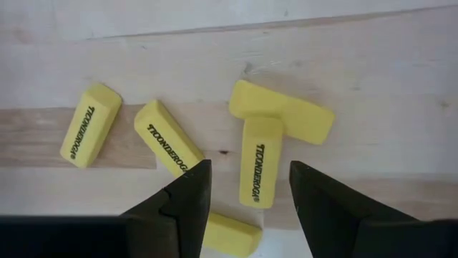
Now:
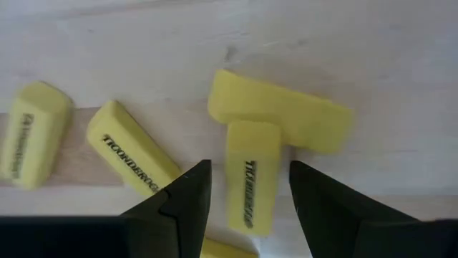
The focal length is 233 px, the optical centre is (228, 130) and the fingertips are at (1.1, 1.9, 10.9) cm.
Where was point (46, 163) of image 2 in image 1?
[97, 148]
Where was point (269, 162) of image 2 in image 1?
[273, 148]
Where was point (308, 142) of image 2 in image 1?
[302, 135]
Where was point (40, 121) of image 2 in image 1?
[98, 113]
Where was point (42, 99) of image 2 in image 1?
[102, 96]
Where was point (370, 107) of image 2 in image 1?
[347, 110]
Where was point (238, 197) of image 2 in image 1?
[249, 175]
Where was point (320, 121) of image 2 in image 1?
[310, 119]
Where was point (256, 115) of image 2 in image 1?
[265, 113]
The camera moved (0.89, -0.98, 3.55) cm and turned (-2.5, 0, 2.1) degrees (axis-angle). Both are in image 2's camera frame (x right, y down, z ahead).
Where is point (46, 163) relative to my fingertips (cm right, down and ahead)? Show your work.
Same point in image 1: (97, 148)
Lens distortion: small
Without the rotation = (97, 148) rotated by (2.5, 0, -2.1) degrees = (98, 143)
Shift in x = 98 - 46 = 52 px
Pixels from centre = 98 - 228 = -130 px
Depth = (focal length × move right - pixels from centre × move ahead) / shift = (233 × 0.89 - (-130) × 3.55) / 52 = (207.37 - (-461.5)) / 52 = 668.87 / 52 = 12.9 cm
Right of the camera = (x - centre x) × depth / focal length = (46 - 228) × 12.9 / 233 = -10.1 cm
Down from the camera = (y - centre y) × depth / focal length = (163 - 130) × 12.9 / 233 = 1.8 cm
From the fingertips = (right, down, depth) - fingertips = (-10.1, 1.8, 12.9) - (1.1, 1.9, 10.9) = (-11.2, -0.1, 2.0) cm
If I closed now, would that point be between the fingertips? no
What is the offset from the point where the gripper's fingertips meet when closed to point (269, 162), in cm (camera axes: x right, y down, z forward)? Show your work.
Same point in image 1: (273, 148)
Lens distortion: small
Without the rotation = (273, 148) rotated by (2.5, 0, -2.1) degrees = (273, 136)
Shift in y = 136 - 162 = -26 px
Pixels from centre = 136 - 130 = 6 px
Depth = (focal length × move down - pixels from centre × move ahead) / shift = (233 × (-0.98) - 6 × 3.55) / (-26) = (-228.34 - 21.3) / (-26) = -249.64 / (-26) = 9.6 cm
Right of the camera = (x - centre x) × depth / focal length = (269 - 228) × 9.6 / 233 = 1.7 cm
Down from the camera = (y - centre y) × depth / focal length = (162 - 130) × 9.6 / 233 = 1.3 cm
From the fingertips = (right, down, depth) - fingertips = (1.7, 1.3, 9.6) - (1.1, 1.9, 10.9) = (0.6, -0.6, -1.3) cm
If I closed now, would that point be between the fingertips? yes
